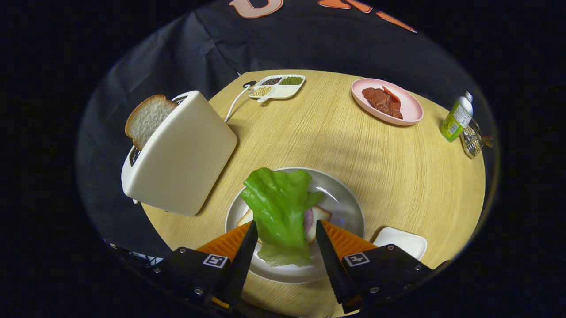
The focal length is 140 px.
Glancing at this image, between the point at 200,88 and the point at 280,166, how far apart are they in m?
0.868

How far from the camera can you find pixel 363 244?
0.276ft

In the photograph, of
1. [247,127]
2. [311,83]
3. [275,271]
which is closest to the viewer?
[275,271]

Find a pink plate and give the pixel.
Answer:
(411,110)

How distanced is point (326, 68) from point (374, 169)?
1.844 feet

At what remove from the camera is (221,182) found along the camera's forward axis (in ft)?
0.876

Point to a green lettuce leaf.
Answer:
(278, 207)

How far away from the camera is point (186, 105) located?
0.156m

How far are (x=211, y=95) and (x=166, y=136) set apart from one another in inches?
33.26

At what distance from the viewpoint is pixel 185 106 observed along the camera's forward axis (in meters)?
0.156

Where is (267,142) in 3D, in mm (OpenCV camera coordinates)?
(-40, -52, 292)

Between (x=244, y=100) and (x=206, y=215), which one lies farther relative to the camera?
(x=244, y=100)

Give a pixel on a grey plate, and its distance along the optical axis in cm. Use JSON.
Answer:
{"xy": [349, 198], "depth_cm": 17.7}

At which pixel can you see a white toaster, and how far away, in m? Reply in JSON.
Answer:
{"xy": [185, 154], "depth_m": 0.181}

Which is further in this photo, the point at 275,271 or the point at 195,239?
the point at 195,239

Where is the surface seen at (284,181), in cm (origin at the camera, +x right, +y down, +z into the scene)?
(-0.2, 2.2, 16.6)

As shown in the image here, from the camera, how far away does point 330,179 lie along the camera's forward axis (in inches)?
7.79

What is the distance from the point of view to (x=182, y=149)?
0.570 ft

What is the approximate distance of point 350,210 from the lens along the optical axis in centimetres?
17.5

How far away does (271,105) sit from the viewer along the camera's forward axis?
0.357m

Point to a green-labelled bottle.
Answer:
(456,117)

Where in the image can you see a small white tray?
(400, 242)

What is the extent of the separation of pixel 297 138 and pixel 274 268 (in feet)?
0.883
